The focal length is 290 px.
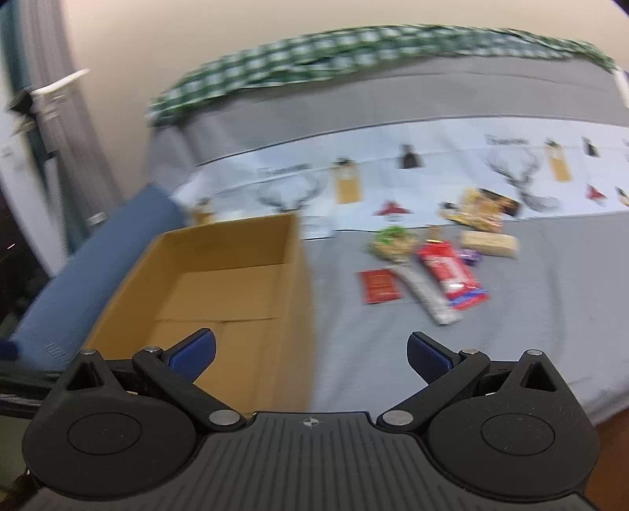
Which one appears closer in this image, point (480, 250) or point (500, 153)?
point (480, 250)

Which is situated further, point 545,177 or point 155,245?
point 545,177

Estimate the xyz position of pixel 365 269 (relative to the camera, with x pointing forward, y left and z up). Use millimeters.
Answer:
(527, -96, -12)

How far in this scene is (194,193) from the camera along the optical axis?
0.700 meters

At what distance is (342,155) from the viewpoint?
707 mm

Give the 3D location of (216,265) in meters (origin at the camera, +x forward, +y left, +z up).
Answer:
(0.541, 0.182, -0.006)

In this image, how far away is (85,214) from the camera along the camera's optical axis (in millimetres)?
778

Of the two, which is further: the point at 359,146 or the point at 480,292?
the point at 359,146

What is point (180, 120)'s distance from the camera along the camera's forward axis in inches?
26.44

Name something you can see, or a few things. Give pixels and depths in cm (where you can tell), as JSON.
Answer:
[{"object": "green checked cloth", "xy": [354, 51], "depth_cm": 60.1}, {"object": "pale wrapped block", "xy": [490, 244], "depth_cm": 46.7}, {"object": "long red bar", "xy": [450, 275], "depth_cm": 43.5}, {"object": "small red sachet", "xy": [379, 287], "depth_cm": 47.7}, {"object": "green label", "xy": [393, 242], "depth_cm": 53.2}, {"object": "box", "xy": [303, 299]}]

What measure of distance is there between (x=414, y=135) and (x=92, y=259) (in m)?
0.783

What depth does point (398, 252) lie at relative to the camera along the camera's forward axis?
1.678 feet

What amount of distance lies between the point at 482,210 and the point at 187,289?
2.055ft

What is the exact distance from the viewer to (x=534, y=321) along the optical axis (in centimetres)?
33.6

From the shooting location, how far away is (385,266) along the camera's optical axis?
52.0 cm

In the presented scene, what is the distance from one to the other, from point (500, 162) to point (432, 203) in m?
0.234

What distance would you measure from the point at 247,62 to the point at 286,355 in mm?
745

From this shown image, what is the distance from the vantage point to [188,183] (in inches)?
27.83
